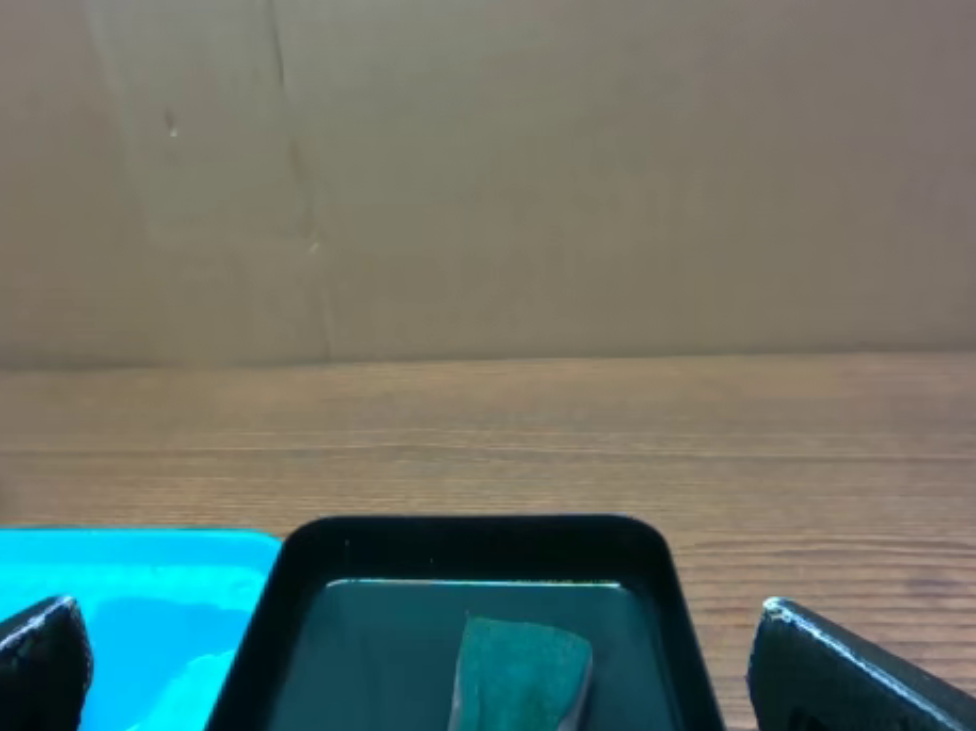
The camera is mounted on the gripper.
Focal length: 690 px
> Horizontally in the frame, is the black tray at (333, 700) to the right or left of the hand?
left
> In the wrist camera image, does the turquoise tray at (163, 585) need to be moved right or left to be at the black tray at (333, 700)?
right
> In the picture, does the path from the black tray at (333, 700) to the turquoise tray at (163, 585) go down or up?
up
